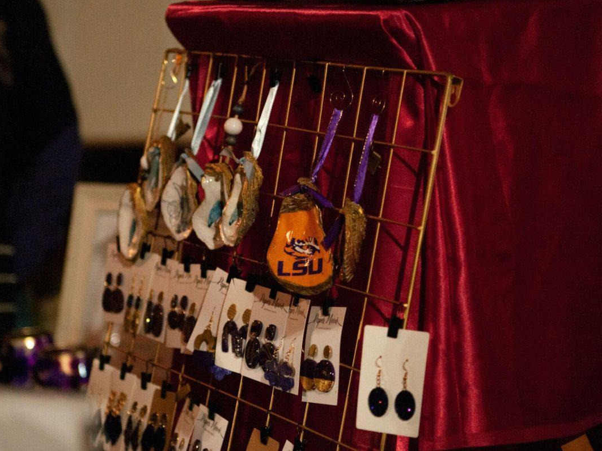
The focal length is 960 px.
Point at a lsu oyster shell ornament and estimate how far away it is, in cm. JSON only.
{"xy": [303, 232], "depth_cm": 88.1}
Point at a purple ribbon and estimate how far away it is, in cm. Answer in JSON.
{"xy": [357, 182], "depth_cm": 87.3}
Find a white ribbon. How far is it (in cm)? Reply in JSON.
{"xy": [263, 122], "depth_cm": 97.5}
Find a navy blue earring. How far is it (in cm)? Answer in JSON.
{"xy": [378, 394], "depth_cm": 83.5}
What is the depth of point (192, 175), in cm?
100.9
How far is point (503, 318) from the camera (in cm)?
88.6
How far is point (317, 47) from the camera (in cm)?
93.0
